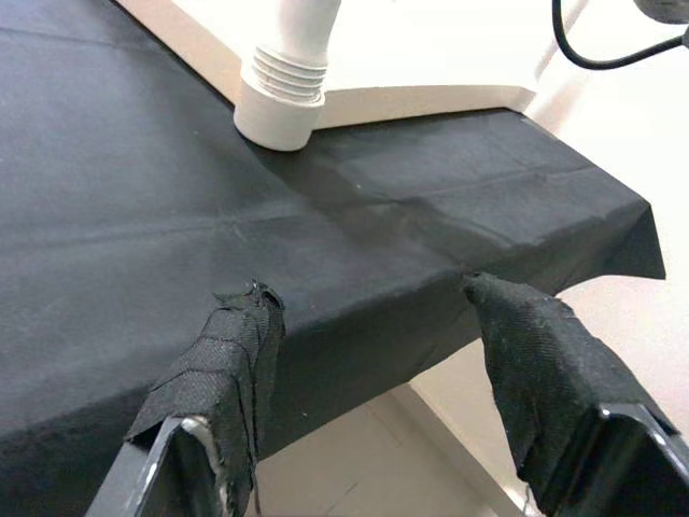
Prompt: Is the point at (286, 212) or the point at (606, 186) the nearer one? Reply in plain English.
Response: Comparing the point at (286, 212) and the point at (606, 186), the smaller distance from the camera belongs to the point at (286, 212).

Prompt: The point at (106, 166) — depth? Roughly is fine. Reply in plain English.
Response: The scene depth at the point at (106, 166) is 20 centimetres.

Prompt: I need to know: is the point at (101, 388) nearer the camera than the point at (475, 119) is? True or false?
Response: true

